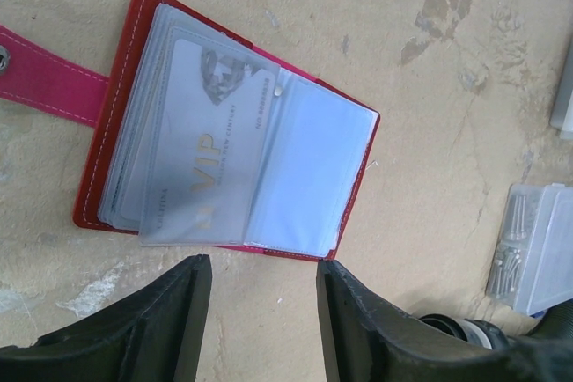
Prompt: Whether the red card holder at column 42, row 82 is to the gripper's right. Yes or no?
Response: No

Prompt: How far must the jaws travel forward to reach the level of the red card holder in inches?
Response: 1.7 inches

